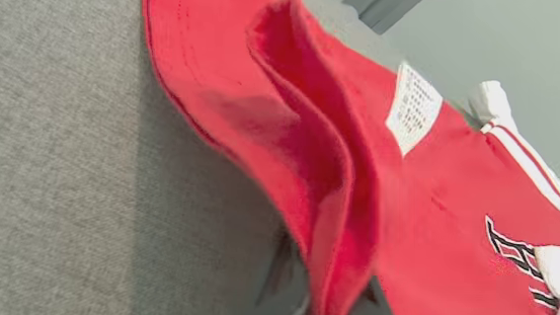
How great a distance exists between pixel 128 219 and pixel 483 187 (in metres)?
0.253

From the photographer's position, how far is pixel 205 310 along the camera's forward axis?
0.157 meters

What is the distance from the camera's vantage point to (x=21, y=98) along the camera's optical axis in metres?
0.158

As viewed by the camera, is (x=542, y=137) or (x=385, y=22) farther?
(x=542, y=137)

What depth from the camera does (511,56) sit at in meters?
0.695

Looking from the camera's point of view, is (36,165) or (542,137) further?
(542,137)

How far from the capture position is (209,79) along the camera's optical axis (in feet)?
0.669

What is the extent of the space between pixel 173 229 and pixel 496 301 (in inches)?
6.78

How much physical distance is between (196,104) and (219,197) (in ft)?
0.112

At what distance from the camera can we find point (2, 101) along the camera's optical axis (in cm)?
15.3

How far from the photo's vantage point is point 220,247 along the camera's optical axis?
0.566ft

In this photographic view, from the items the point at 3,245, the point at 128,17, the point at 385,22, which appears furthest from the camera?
the point at 385,22

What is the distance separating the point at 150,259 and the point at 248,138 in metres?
0.049

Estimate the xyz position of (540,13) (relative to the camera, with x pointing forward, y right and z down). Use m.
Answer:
(0.647, 0.343, -0.189)

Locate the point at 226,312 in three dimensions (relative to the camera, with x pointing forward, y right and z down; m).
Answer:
(0.161, -0.018, 0.051)

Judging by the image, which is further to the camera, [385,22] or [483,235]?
[385,22]

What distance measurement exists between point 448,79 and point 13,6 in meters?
0.658

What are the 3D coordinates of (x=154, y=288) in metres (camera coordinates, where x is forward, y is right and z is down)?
(0.151, -0.039, 0.040)

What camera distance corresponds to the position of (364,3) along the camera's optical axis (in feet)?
2.176

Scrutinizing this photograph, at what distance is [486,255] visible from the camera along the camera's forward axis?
27.2 centimetres

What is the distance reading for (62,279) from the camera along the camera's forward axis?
13.7 cm

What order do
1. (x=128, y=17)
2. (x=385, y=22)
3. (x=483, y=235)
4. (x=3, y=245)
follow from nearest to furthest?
(x=3, y=245), (x=128, y=17), (x=483, y=235), (x=385, y=22)

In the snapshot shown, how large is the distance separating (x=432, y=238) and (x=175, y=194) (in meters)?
0.140
